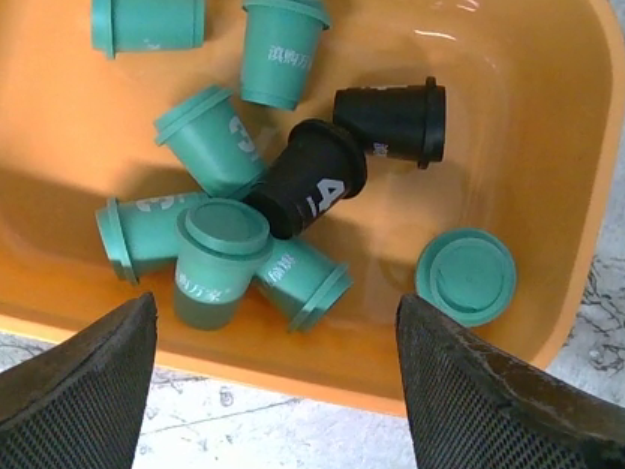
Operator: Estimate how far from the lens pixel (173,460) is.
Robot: 10.1 in
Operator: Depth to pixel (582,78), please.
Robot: 8.3 in
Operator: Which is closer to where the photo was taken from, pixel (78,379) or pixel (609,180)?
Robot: pixel (78,379)
